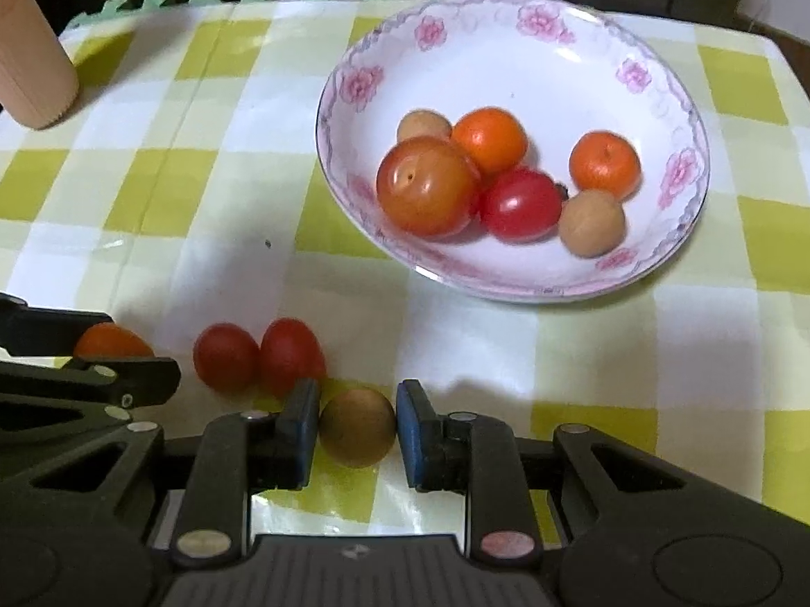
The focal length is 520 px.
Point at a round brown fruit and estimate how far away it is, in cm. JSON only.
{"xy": [356, 423], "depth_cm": 13.3}
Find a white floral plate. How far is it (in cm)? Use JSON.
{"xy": [556, 63], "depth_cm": 25.0}
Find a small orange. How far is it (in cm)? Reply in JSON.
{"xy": [602, 160], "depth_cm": 20.0}
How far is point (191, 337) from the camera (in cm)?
22.6
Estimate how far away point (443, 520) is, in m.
0.178
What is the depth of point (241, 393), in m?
0.210
